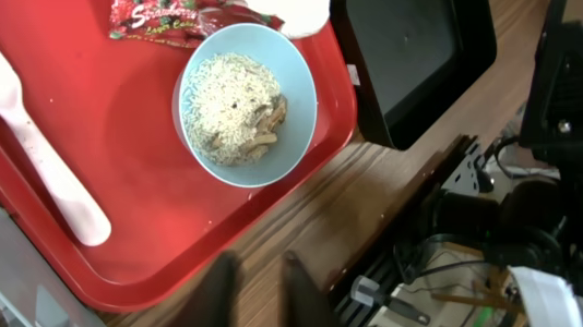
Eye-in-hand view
gripper-frame offset to the shiny red wrapper located at 166,12: Left by 7 centimetres / up by 4 centimetres / forward by 20 centimetres.
fingertip distance (the pale blue bowl located at 251,39): 21 centimetres.
